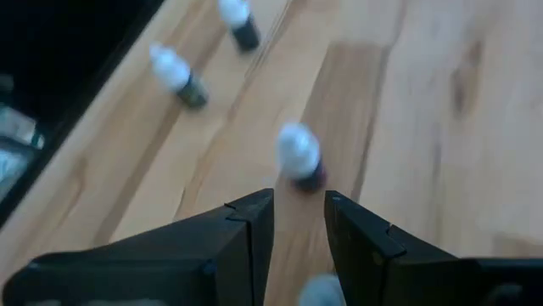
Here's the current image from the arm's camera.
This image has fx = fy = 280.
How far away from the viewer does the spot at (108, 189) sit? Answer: 18.3 cm
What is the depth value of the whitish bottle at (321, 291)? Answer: 12.0 cm
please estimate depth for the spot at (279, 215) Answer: 14.3 cm
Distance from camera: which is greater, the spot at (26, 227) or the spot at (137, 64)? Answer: the spot at (137, 64)
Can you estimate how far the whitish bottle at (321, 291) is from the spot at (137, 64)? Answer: 23.3 cm
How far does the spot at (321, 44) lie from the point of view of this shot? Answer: 19.1 cm
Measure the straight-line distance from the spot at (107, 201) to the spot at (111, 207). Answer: 0.7 cm
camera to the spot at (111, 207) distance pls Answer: 17.5 cm
